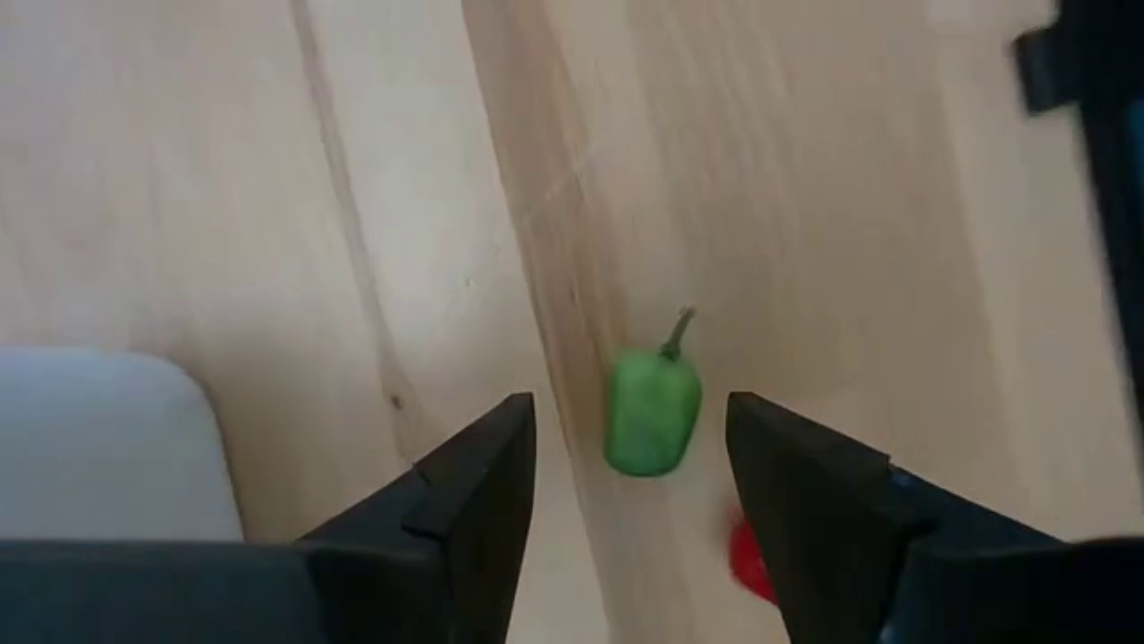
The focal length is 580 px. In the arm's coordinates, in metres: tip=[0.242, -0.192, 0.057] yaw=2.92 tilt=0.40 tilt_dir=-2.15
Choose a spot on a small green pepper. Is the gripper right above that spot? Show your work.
Small green pepper: at (651, 410)
Where the gripper would land: (586, 401)
Error right in the picture: about 0.013 m
Error up in the picture: about 0.000 m
Picture right, in the arm's axes = (cos(yaw), sin(yaw)) = (cos(2.92), sin(2.92)) = (-0.976, 0.220)
Picture up, in the arm's axes = (-sin(yaw), cos(yaw)) = (-0.220, -0.976)
Move = error right * picture right + error up * picture up = 0.013 * (-0.976, 0.220) + 0.000 * (-0.220, -0.976) = (-0.013, 0.003) m
Target = tip + move = (0.242, -0.192) + (-0.013, 0.003) = (0.229, -0.189) m
Distance to move = sqrt((-0.013)^2 + 0.003^2) = 0.013 m
Lined up (within 0.02 m)? 0.013 < 0.02, so yes
